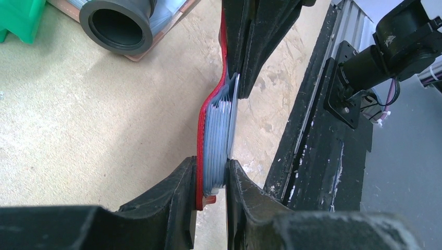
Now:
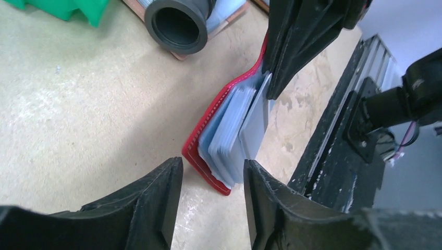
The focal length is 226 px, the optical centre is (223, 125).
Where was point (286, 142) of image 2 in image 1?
[264, 123]
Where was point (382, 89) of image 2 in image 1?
[359, 51]
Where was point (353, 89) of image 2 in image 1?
[329, 57]
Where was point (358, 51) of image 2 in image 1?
[331, 17]
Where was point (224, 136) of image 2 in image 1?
moved
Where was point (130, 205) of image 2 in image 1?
on the gripper
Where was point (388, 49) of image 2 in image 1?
[361, 8]
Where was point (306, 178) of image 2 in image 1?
[293, 155]
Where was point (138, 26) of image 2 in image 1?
[83, 34]
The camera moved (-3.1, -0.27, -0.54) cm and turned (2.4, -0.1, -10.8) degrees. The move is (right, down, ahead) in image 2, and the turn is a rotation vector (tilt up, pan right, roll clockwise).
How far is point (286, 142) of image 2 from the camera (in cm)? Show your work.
In image 1: (264, 123)
Lens distortion: small
Without the rotation = (264, 123) rotated by (-2.4, 0.1, 10.8) degrees = (263, 140)
Parallax in x = 263 - 286 = -23 px
Pixels from centre = 263 - 223 = 40 px
Depth = (focal length * move right - pixels from centre * move ahead) / parallax = (226 * (-3.1) - 40 * (-0.54)) / (-23) = (-700.6 - (-21.6)) / (-23) = -679 / (-23) = 29.5 cm
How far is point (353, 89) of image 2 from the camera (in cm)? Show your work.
In image 1: (329, 57)
Lens distortion: small
Without the rotation = (329, 57) rotated by (-2.4, 0.1, 10.8) degrees = (338, 88)
Parallax in x = 338 - 353 = -15 px
Pixels from centre = 338 - 223 = 115 px
Depth = (focal length * move right - pixels from centre * move ahead) / parallax = (226 * (-3.1) - 115 * (-0.54)) / (-15) = (-700.6 - (-62.1)) / (-15) = -638.5 / (-15) = 42.6 cm
